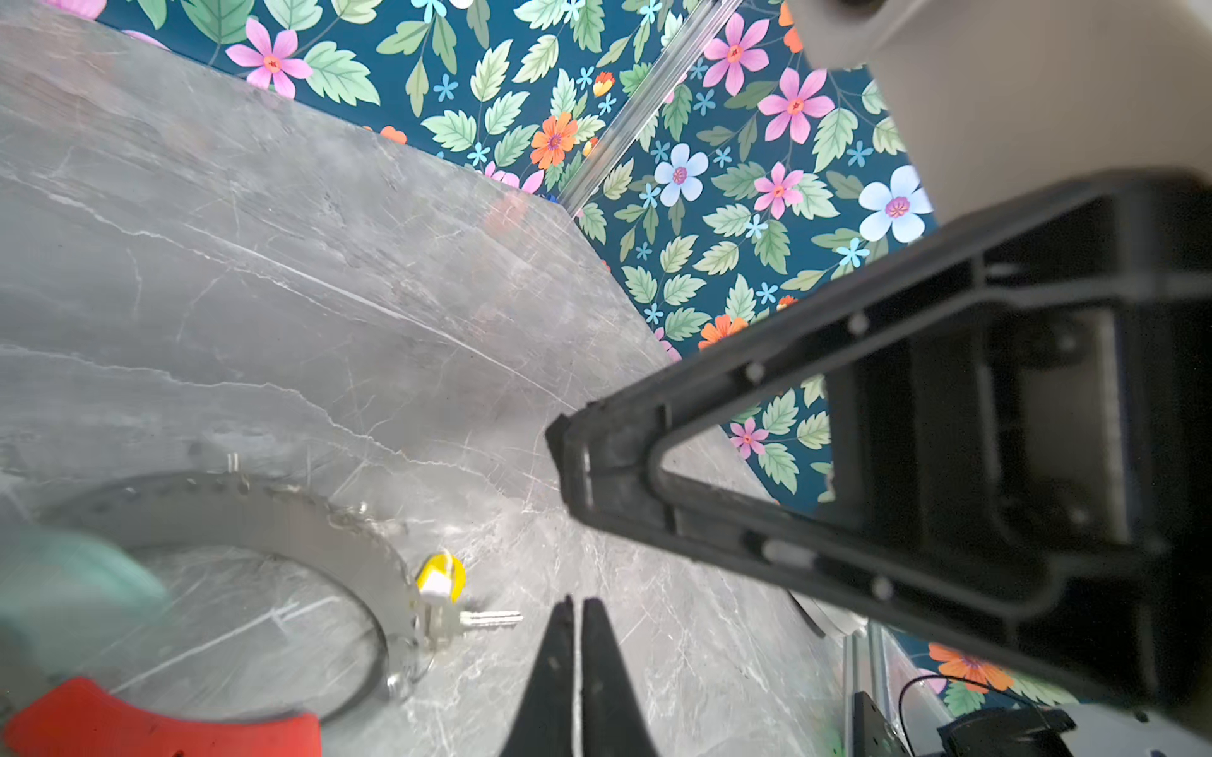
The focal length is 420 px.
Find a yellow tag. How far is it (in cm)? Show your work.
Location: (444, 576)
Opposite edges: (420, 571), (465, 580)
Size in pixels = sqrt((465 - 420)^2 + (580 - 571)^2) = 46 px
Actual size ≈ 2.4 cm
Depth = focal length * actual size / size in pixels = 420 * 2.4 / 46 = 21.9 cm
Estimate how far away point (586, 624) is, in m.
0.082
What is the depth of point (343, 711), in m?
0.166
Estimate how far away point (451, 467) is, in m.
0.266
